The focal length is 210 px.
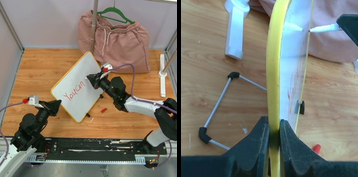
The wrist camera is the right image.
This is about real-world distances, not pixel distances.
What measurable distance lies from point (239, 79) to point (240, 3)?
0.207m

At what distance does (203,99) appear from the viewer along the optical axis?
34.1 cm

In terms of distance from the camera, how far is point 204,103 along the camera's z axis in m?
0.338

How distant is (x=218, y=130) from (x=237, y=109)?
56mm

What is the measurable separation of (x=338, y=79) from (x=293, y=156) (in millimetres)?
626

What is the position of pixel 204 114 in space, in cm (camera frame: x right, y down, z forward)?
(-10.0, 4.1, 32.7)

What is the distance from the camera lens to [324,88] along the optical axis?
58.6 cm

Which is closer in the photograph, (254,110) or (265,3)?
(254,110)

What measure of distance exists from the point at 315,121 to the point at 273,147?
0.370 meters

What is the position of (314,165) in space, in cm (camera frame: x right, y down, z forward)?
(0.7, 1.3, 3.4)

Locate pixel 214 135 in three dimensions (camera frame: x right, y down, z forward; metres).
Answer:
(-0.083, 0.071, 0.316)

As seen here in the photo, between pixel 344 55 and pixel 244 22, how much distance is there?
0.309 m

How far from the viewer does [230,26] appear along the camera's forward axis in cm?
47.0

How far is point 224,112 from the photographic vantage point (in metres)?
0.351

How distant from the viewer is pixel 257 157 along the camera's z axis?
7.9cm

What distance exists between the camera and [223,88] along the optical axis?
377mm

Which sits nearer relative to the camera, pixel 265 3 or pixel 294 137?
pixel 294 137

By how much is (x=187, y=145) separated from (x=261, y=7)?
1.361 ft

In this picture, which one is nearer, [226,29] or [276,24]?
[276,24]

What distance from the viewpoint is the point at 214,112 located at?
1.111 feet

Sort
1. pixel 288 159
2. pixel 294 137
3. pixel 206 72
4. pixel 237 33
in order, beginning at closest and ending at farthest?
pixel 288 159
pixel 294 137
pixel 206 72
pixel 237 33

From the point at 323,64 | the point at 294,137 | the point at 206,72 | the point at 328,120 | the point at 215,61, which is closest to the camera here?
the point at 294,137

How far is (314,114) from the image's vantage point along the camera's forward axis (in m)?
0.494
